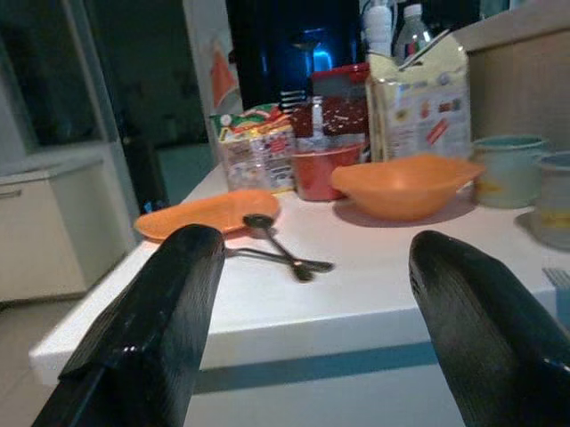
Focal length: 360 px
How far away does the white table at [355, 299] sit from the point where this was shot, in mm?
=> 312
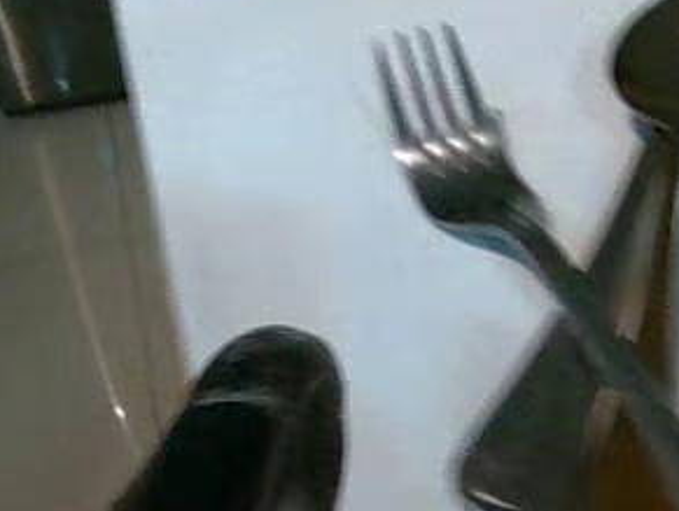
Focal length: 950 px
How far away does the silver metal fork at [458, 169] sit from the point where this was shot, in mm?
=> 214
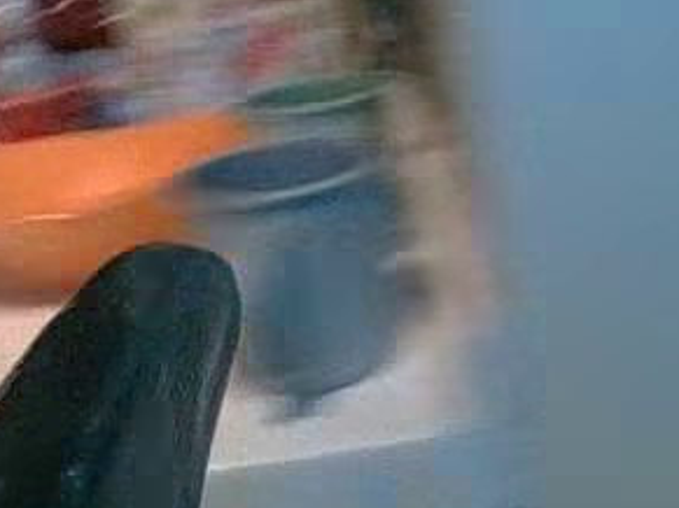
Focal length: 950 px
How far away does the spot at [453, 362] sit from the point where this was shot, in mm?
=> 350
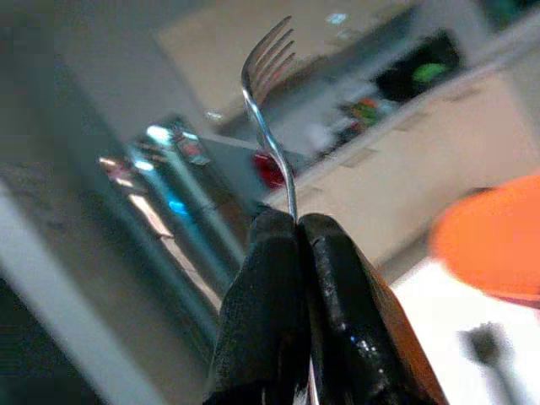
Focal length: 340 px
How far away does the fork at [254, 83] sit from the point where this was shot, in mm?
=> 129
